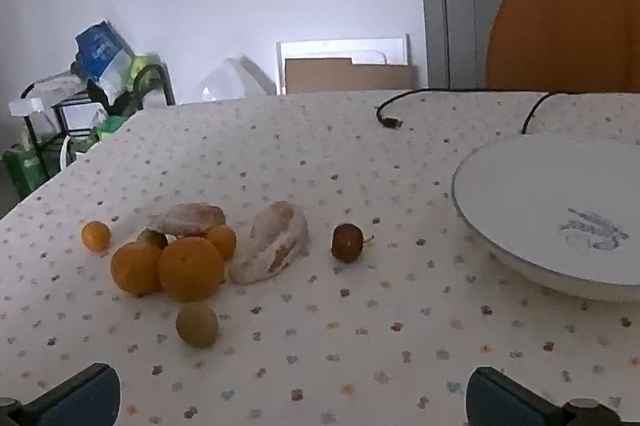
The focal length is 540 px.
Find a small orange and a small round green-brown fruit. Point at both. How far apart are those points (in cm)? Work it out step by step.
Small orange: pixel (192, 266), depth ≈ 33.9 cm
Small round green-brown fruit: pixel (195, 318), depth ≈ 31.0 cm
Gap in the image plane ≈ 3.0 cm
Depth gap = 33.9 - 31.0 = 2.9 cm
Straight-line distance = sqrt(gap in the image plane^2 + depth gap^2) = sqrt(3.0^2 + 2.9^2) = 4.2 cm
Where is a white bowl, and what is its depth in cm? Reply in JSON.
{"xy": [591, 217], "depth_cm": 35.8}
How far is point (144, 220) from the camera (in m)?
0.46
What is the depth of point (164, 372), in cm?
30.2
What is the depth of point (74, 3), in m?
1.94
